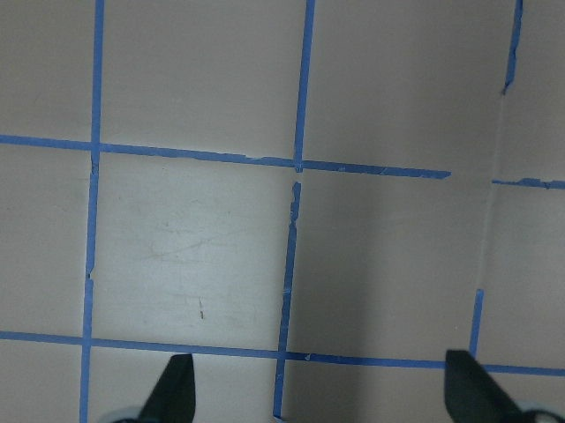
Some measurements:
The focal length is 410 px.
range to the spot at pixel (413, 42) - 464mm
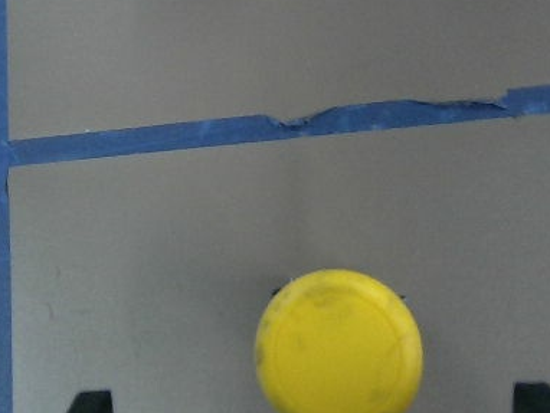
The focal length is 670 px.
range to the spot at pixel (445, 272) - 226mm
